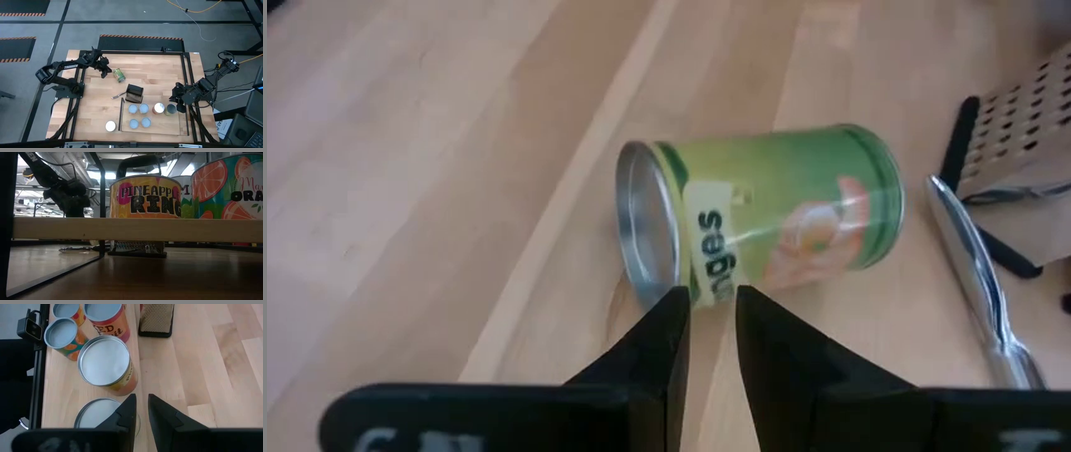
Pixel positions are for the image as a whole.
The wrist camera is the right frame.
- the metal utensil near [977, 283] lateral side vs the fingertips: right
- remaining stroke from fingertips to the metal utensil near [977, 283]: 106 millimeters
